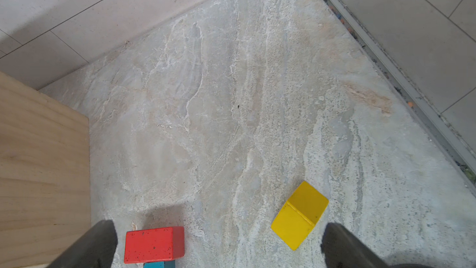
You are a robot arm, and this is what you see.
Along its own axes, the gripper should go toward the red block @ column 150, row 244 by 7.5 centimeters to the left and 14.2 centimeters down.
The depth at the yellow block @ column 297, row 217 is 20.4 centimeters.
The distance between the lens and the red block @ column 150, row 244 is 23.5 centimeters.
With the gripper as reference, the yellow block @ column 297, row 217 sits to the right.
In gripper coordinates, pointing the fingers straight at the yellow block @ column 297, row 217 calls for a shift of 7.2 centimeters to the right and 9.2 centimeters down.
